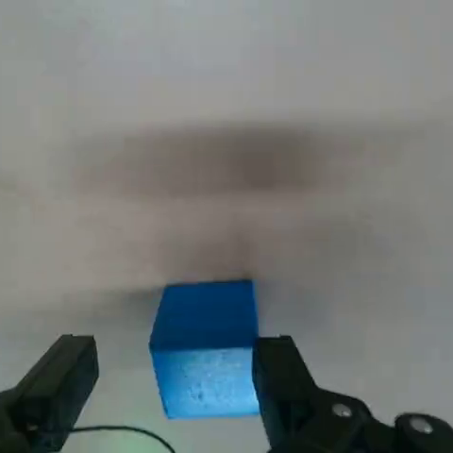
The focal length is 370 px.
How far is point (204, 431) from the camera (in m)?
0.255
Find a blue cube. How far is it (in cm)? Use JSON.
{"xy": [206, 344], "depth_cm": 15.9}
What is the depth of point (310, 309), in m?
0.207
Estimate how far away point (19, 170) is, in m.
0.180
